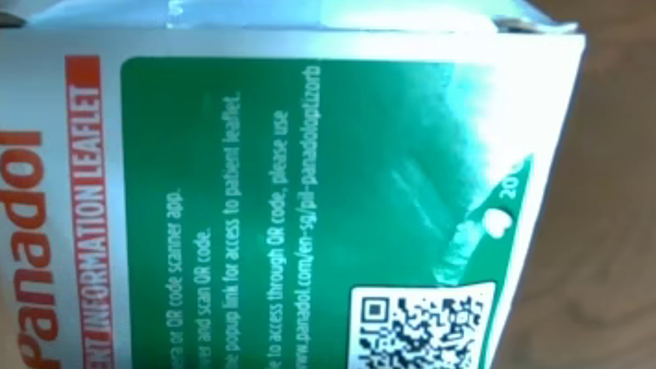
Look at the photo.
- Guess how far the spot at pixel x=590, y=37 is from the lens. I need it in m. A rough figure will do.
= 0.65
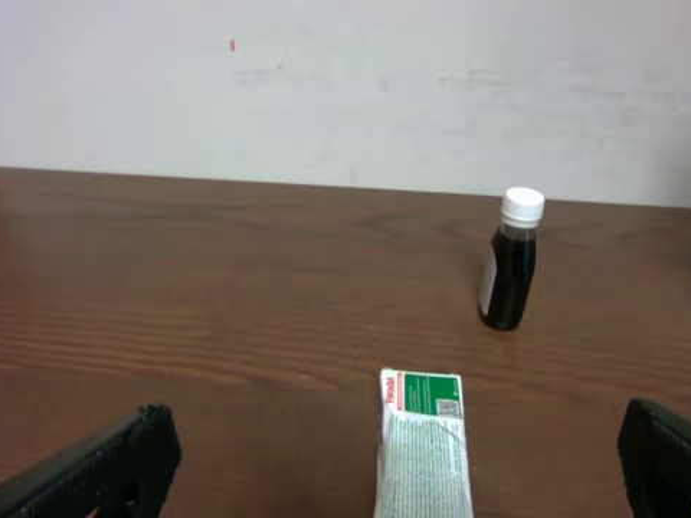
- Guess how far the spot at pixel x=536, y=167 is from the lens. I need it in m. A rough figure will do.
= 0.58
